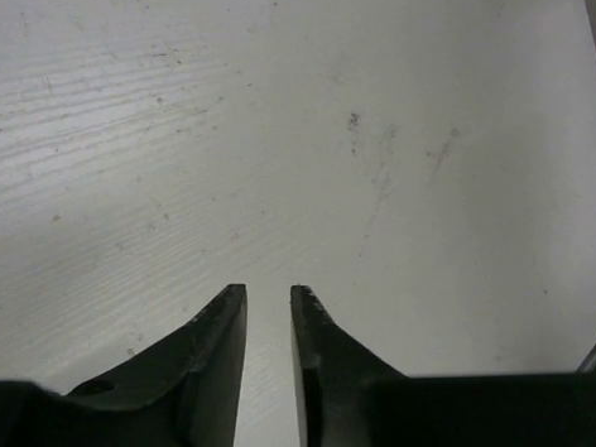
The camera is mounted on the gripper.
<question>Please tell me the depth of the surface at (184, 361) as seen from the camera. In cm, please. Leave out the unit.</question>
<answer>8.7</answer>
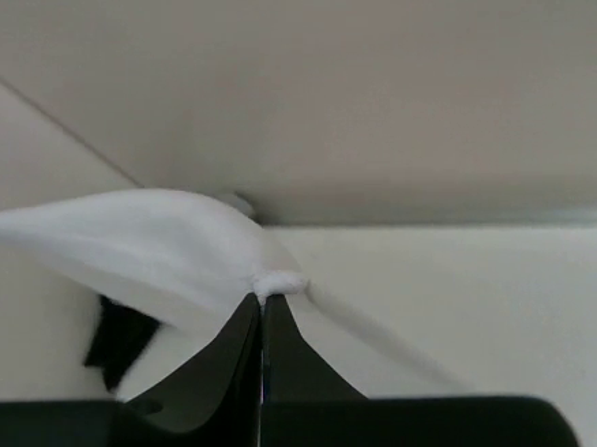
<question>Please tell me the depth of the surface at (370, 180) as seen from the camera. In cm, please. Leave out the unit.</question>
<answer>69.3</answer>
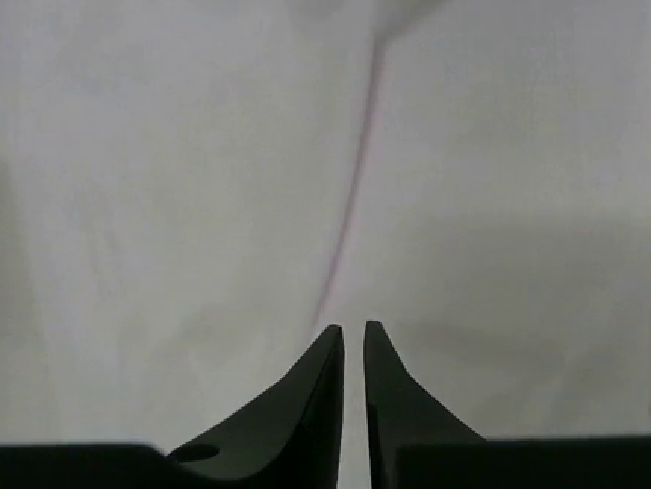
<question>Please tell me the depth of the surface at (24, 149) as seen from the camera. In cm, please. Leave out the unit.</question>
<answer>32.4</answer>
